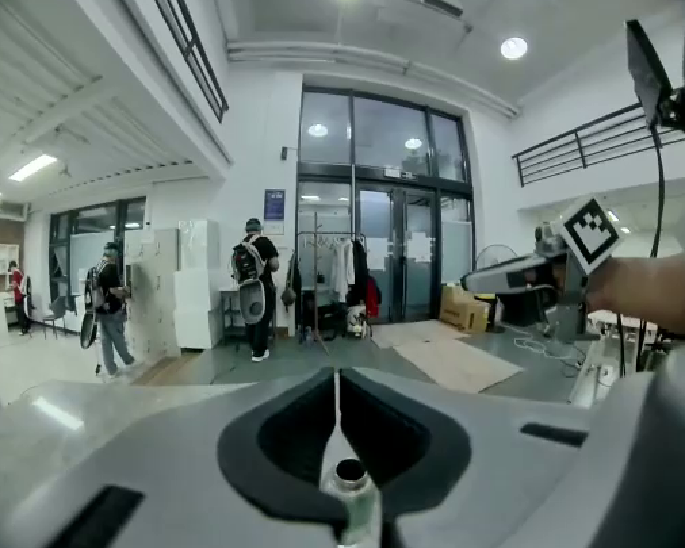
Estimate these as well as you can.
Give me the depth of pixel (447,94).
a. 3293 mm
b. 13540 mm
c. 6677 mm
a.
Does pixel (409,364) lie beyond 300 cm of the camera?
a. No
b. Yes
a.
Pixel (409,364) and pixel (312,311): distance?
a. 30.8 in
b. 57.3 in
b.
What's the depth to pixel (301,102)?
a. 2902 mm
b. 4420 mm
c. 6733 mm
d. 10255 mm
a.
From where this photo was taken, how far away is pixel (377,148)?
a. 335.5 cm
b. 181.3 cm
a.
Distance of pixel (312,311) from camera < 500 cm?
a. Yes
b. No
a.
